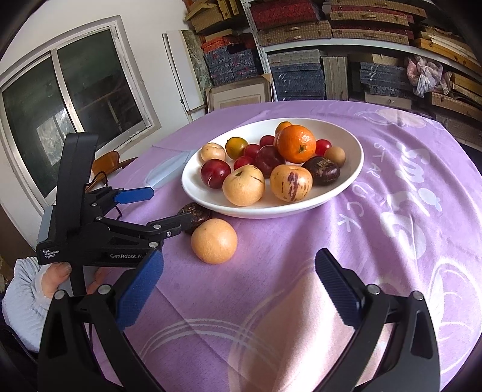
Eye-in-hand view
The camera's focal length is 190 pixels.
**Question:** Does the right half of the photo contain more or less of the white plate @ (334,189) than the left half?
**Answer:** more

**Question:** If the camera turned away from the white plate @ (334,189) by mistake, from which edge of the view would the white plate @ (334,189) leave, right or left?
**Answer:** right

